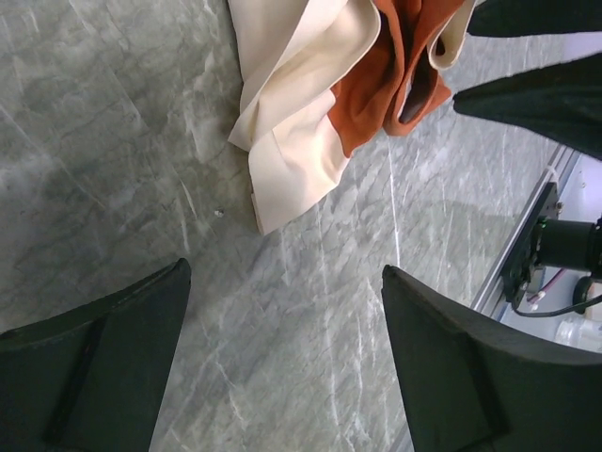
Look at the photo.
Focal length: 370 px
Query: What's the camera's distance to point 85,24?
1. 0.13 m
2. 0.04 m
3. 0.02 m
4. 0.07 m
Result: 1. 0.13 m
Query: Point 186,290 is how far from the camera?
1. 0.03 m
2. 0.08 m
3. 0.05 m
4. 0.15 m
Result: 4. 0.15 m
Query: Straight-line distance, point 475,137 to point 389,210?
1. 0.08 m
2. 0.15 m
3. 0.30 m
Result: 2. 0.15 m
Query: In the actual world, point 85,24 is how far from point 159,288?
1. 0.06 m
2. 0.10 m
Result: 2. 0.10 m
